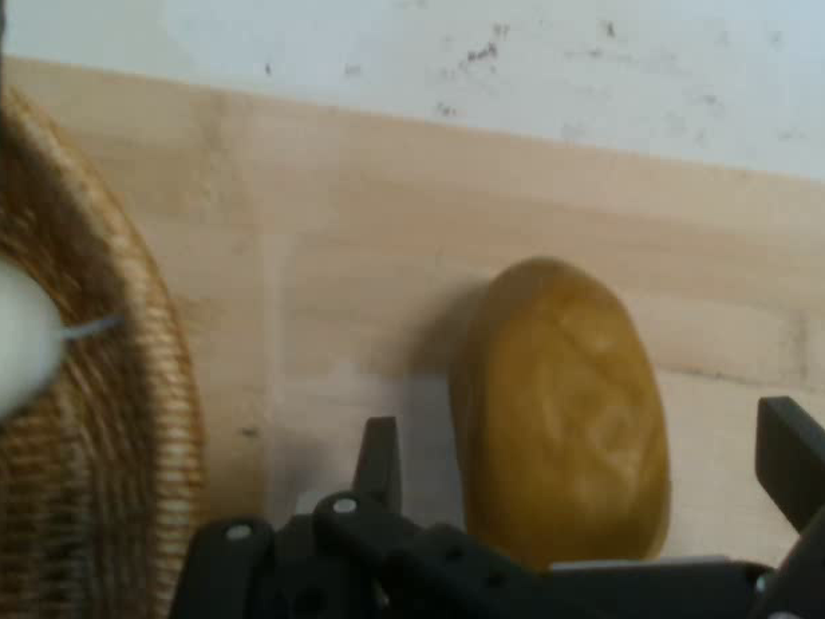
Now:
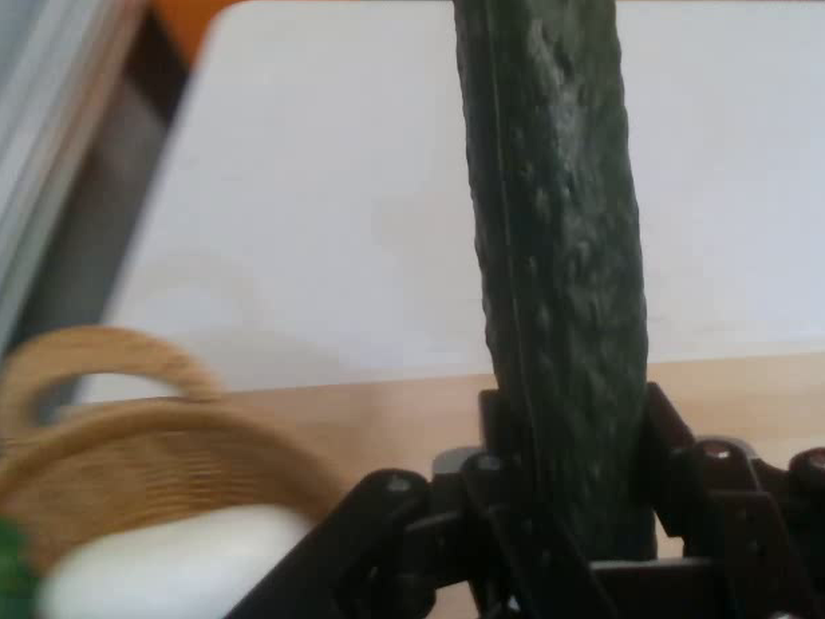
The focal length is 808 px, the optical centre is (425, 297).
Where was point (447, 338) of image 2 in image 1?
[367, 63]
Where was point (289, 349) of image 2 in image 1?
[87, 16]
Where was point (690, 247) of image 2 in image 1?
[784, 10]
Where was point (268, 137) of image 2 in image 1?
out of view
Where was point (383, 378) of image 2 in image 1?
[243, 103]
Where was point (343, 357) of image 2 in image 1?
[180, 51]
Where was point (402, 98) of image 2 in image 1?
out of view
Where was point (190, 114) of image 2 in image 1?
out of view
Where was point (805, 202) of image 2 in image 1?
out of view
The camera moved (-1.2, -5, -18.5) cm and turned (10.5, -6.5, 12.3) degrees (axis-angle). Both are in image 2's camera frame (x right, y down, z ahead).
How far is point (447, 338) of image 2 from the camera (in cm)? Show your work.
In image 1: (367, 63)
Lens distortion: small
Corrected for the turn = (367, 63) rotated by (-10.5, 6.5, -12.3) degrees = (428, 224)
Parallax in y = 224 - 338 = -114 px
Pixels from centre = 224 - 297 = -73 px
Depth = (focal length * move down - pixels from centre * move ahead) / parallax = (808 * (-5) - (-73) * (-18.5)) / (-114) = (-4040 - 1350.5) / (-114) = -5390.5 / (-114) = 47.3 cm
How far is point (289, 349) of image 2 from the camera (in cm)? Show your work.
In image 1: (87, 16)
Lens distortion: small
Corrected for the turn = (87, 16) rotated by (-10.5, 6.5, -12.3) degrees = (168, 243)
Parallax in x = 168 - 289 = -121 px
Pixels from centre = 168 - 425 = -257 px
Depth = (focal length * move right - pixels from centre * move ahead) / parallax = (808 * (-1.2) - (-257) * (-18.5)) / (-121) = (-969.6 - 4754.5) / (-121) = -5724.1 / (-121) = 47.3 cm
